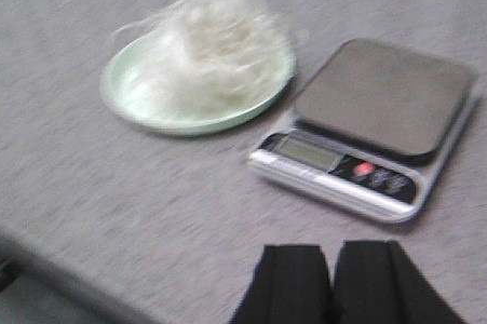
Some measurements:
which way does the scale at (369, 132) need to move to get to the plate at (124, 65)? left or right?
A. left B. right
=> A
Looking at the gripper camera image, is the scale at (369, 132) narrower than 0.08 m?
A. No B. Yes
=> A
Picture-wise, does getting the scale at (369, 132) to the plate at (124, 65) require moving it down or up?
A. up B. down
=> A
